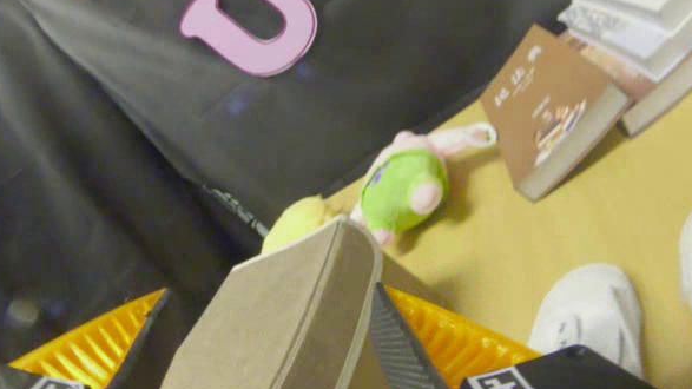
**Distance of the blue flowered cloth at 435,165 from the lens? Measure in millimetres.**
Blue flowered cloth not visible

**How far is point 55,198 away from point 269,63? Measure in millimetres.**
Approx. 659 millimetres

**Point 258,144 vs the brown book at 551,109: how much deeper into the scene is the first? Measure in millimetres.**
Approx. 569 millimetres

